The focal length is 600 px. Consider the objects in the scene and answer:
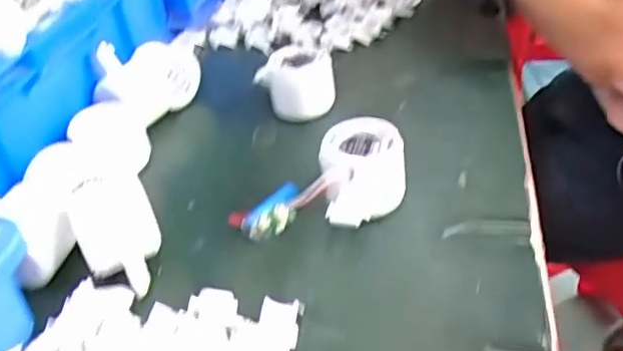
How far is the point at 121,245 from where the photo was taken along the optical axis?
41.2cm

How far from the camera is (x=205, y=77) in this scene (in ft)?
2.19

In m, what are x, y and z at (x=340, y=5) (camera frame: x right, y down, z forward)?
(0.035, -0.210, 0.737)

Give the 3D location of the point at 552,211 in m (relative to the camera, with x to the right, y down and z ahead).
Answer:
(0.290, 0.043, 0.721)

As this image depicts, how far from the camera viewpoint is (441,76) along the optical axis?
0.59 meters

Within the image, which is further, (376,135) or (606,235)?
(606,235)

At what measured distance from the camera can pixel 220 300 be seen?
14.78 inches

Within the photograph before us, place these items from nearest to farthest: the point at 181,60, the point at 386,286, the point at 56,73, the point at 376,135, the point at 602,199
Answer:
the point at 386,286
the point at 376,135
the point at 56,73
the point at 181,60
the point at 602,199

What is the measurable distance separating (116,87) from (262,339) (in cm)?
30.0

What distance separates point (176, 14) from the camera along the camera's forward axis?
71.6 cm

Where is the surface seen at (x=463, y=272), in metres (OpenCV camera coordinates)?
(0.098, 0.062, 0.387)

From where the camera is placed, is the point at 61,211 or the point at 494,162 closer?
the point at 61,211

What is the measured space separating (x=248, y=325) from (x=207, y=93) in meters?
0.35

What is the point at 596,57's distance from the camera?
54.4cm

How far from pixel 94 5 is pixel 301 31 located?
0.817ft

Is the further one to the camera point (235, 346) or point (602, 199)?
point (602, 199)

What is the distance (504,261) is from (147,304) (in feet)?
0.78

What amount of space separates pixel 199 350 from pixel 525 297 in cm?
19.4

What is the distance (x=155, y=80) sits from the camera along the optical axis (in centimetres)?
57.3

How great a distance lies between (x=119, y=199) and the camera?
444 mm

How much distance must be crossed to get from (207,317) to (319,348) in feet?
0.23

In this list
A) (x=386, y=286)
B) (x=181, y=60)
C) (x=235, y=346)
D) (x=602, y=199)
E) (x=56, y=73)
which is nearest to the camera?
(x=235, y=346)

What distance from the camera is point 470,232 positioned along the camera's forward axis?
41.3cm
